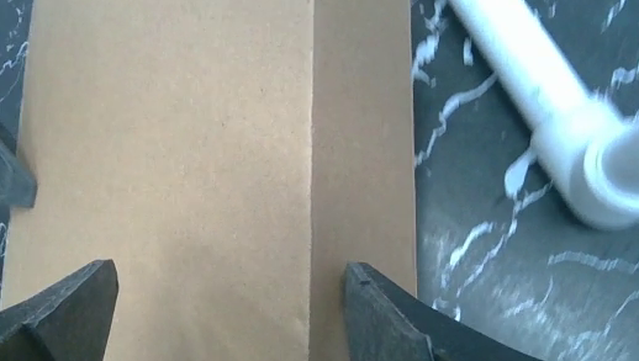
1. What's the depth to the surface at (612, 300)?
0.238 metres
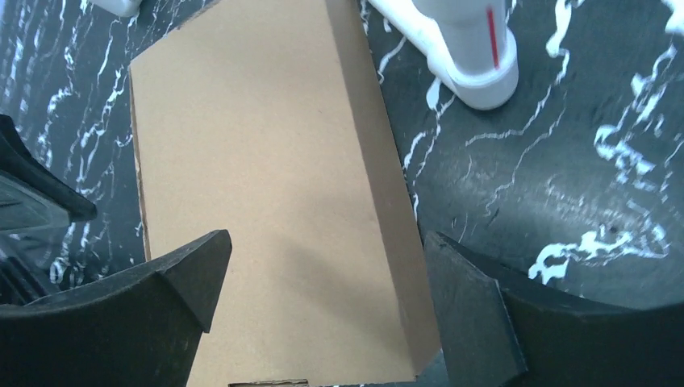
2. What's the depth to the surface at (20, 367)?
0.054 metres
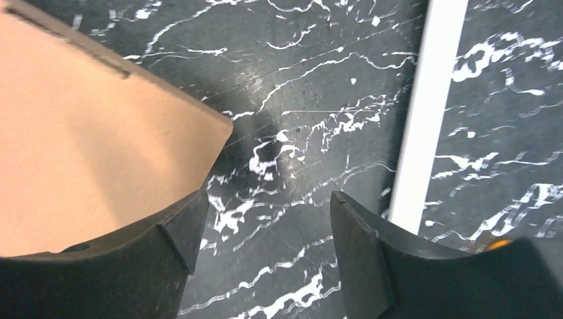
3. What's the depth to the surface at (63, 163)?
0.153 metres
